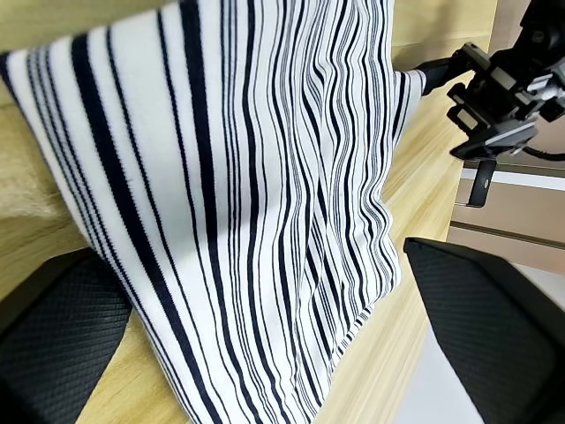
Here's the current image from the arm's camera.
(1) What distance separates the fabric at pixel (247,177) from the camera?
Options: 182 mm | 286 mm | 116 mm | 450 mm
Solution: 116 mm
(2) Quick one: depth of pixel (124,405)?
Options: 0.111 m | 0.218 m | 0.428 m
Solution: 0.111 m
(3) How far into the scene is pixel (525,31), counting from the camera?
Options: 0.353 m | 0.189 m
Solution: 0.189 m
